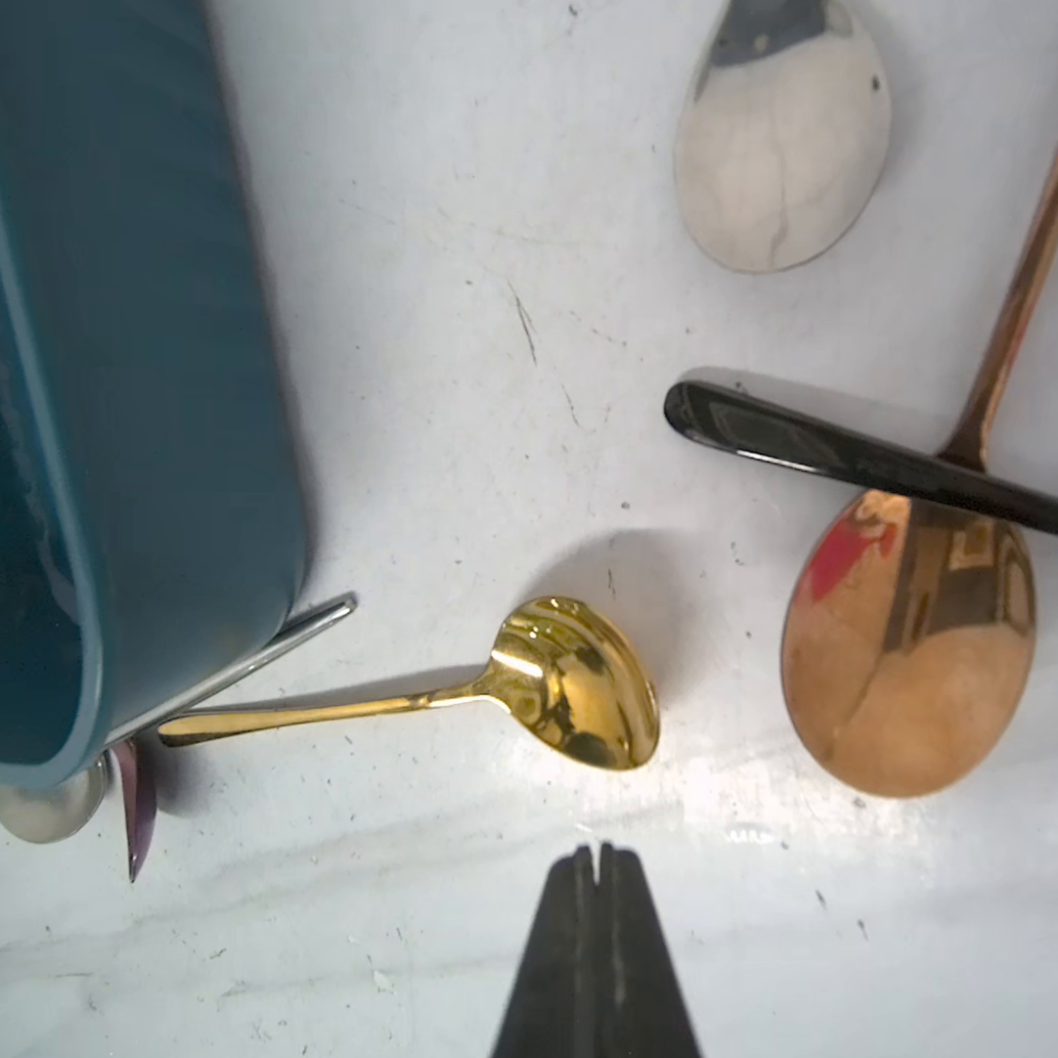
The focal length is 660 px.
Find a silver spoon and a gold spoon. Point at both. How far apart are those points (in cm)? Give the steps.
Silver spoon: pixel (780, 146), depth ≈ 10.7 cm
Gold spoon: pixel (910, 623), depth ≈ 10.8 cm
Gap across the image ≈ 7.6 cm
Depth gap = 10.8 - 10.7 = 0.1 cm
Straight-line distance = √(gap across the image² + depth gap²) = √(7.6² + 0.1²) = 7.6 cm
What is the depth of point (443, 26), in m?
0.145
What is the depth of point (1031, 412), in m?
0.110
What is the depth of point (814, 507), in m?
0.129
